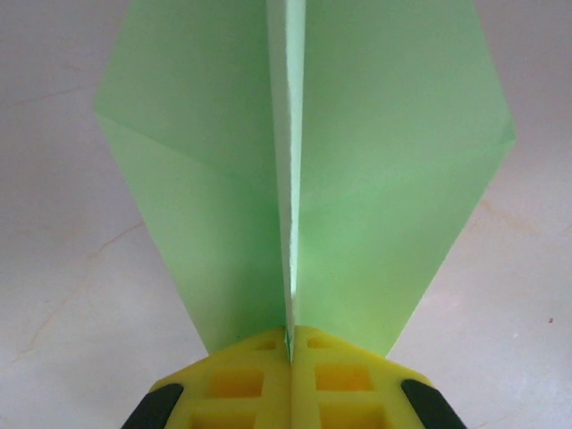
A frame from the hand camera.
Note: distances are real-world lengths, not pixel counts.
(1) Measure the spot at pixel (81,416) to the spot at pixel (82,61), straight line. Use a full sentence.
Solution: The distance from the spot at pixel (81,416) to the spot at pixel (82,61) is 4.6 in.
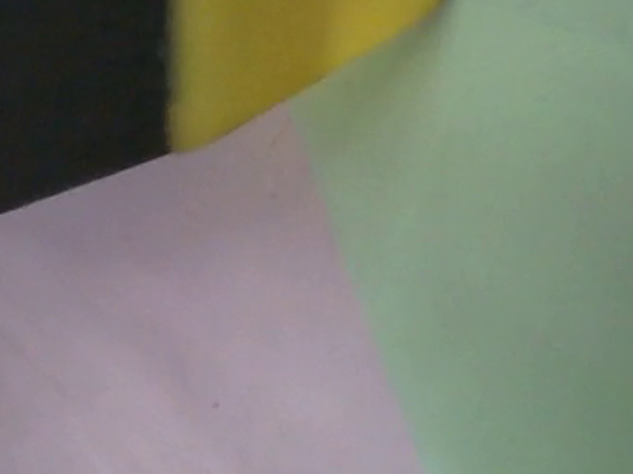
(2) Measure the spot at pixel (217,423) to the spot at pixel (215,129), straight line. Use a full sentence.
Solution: The distance from the spot at pixel (217,423) to the spot at pixel (215,129) is 3.5 in.
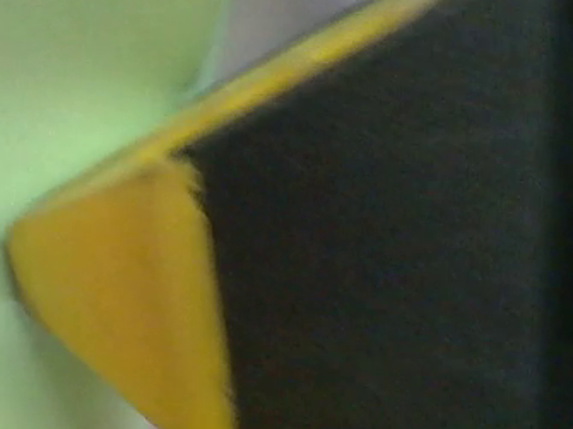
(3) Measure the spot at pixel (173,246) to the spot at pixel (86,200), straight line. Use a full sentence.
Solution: The distance from the spot at pixel (173,246) to the spot at pixel (86,200) is 0.6 in.
